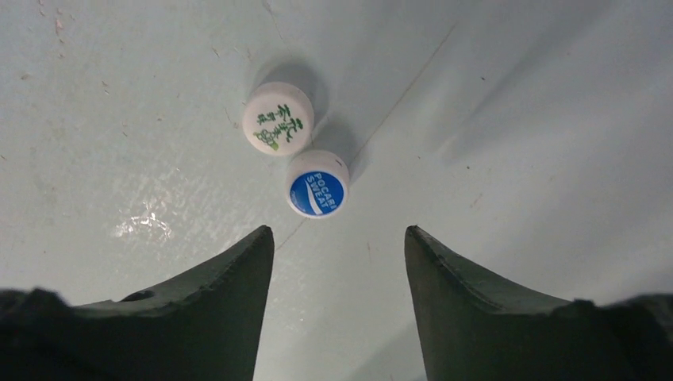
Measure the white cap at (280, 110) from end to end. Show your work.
Physical span ~ 3.1 cm
Opposite edges: (269, 154), (287, 83)
Span in the image = sqrt((287 - 269)**2 + (154 - 83)**2) = 73 px
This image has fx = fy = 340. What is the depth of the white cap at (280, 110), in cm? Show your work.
Depth = focal length * physical span / span in the image = 340 * 3.1 / 73 = 14.4 cm
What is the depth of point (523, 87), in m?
0.15
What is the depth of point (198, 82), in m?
0.14
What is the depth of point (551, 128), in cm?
15.7
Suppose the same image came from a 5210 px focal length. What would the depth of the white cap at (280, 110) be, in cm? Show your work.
Depth = focal length * physical span / span in the image = 5210 * 3.1 / 73 = 221.2 cm
